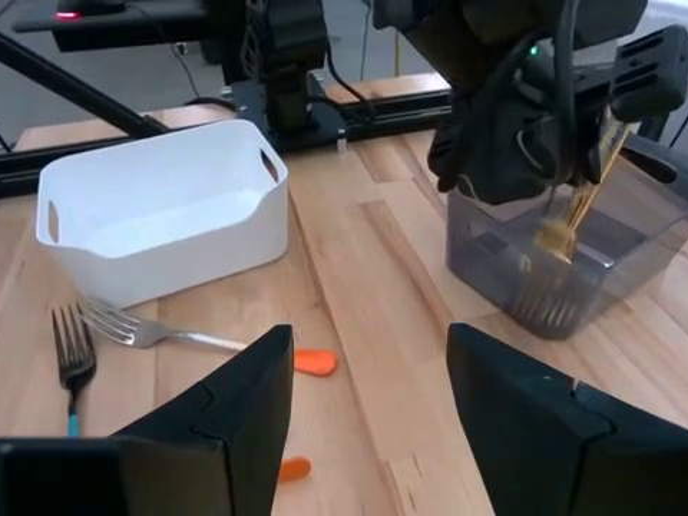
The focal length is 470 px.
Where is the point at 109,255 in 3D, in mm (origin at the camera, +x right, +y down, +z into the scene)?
(-175, -2, 341)

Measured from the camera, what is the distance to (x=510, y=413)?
7.8 centimetres

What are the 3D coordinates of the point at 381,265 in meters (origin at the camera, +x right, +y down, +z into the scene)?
(0.034, 0.007, 0.415)

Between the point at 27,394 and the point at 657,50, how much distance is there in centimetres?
45.7

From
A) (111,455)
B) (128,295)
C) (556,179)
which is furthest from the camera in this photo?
(128,295)

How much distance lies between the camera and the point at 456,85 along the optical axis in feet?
1.001

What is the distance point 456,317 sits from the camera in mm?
369

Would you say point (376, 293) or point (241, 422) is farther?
point (376, 293)

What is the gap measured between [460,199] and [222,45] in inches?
28.01

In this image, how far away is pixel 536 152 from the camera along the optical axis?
273mm

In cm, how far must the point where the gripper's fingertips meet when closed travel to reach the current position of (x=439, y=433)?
21.5

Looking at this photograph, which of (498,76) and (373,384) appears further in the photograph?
(373,384)

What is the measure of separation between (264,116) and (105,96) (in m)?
0.185

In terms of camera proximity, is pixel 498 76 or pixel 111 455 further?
pixel 498 76

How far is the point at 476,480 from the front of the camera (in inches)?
10.76

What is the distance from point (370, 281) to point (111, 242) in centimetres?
25.2

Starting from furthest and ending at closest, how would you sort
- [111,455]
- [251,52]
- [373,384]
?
[251,52] > [373,384] > [111,455]

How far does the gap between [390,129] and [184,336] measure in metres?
0.374

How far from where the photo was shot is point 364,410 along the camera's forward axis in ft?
1.012

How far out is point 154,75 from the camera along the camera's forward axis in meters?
2.176

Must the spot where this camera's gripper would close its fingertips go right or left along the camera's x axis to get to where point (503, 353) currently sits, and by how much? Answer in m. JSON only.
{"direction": "right", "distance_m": 0.022}

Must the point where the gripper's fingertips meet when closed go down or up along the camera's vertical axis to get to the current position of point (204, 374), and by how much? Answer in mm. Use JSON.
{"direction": "down", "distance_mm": 65}

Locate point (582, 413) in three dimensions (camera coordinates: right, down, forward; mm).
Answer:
(33, 22, 65)

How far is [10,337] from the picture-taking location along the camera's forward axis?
35.9 centimetres

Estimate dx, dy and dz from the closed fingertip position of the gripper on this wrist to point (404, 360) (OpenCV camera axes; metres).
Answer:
(0.036, 0.056, 0.230)

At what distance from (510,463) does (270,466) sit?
4.1 centimetres

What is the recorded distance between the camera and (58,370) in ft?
1.098
